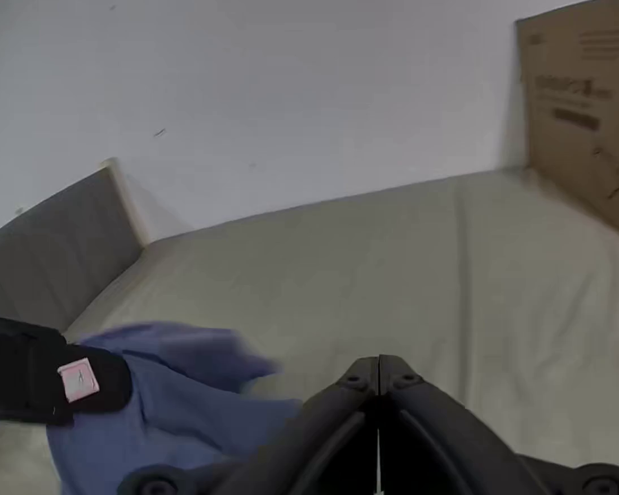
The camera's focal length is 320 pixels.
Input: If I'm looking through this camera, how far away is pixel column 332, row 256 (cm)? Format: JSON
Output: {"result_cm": 72.1}
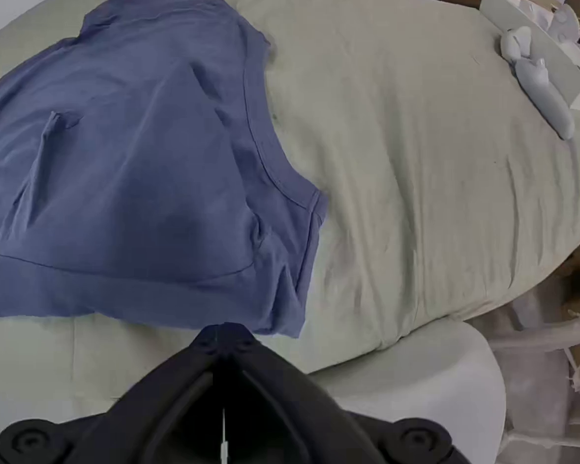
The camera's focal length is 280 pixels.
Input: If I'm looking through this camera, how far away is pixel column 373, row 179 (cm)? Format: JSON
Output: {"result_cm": 19.8}
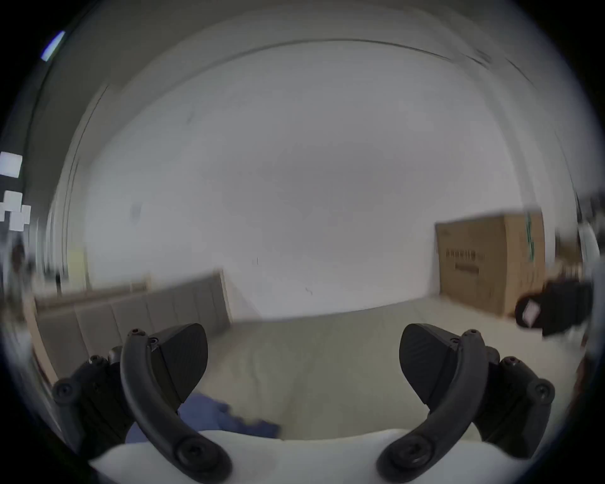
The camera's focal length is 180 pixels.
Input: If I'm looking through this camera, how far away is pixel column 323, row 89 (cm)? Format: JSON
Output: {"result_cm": 111.4}
